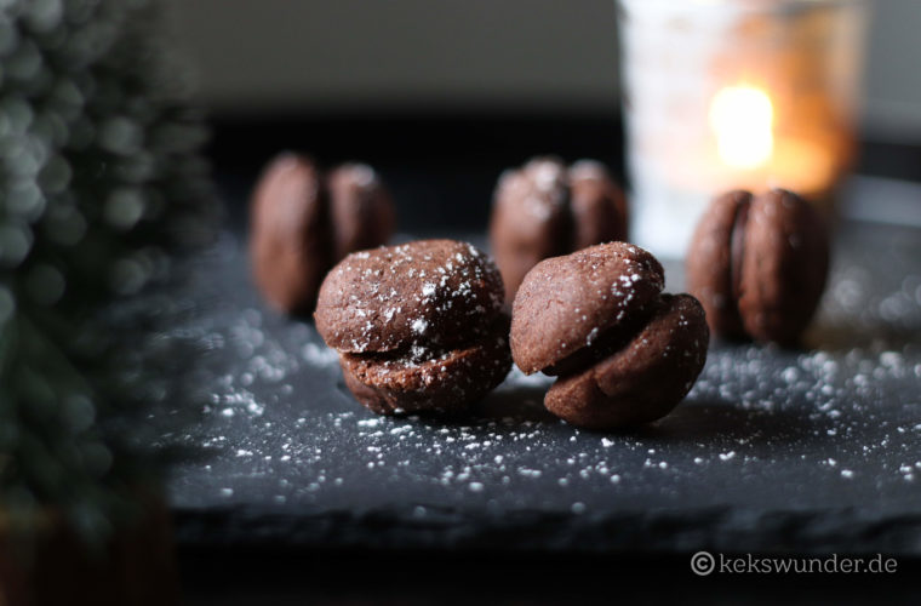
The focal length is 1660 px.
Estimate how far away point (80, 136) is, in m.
0.25
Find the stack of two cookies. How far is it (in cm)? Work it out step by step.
Location: (416, 325)
Endpoints: (316, 306), (508, 344)
Apparent span = sqrt((508 - 316)^2 + (344 - 306)^2) = 196 px
Physical span ≈ 3.6 cm
Distance from the camera = focal length * physical span / apparent span = 1660 * 3.6 / 196 = 30.5 cm
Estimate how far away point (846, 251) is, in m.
0.43
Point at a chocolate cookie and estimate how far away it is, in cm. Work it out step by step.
Location: (607, 337)
Endpoints: (522, 284), (690, 388)
Apparent span = sqrt((690 - 522)^2 + (388 - 284)^2) = 198 px
Physical span ≈ 3.6 cm
Distance from the camera = focal length * physical span / apparent span = 1660 * 3.6 / 198 = 30.2 cm
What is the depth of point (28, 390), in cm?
23.9
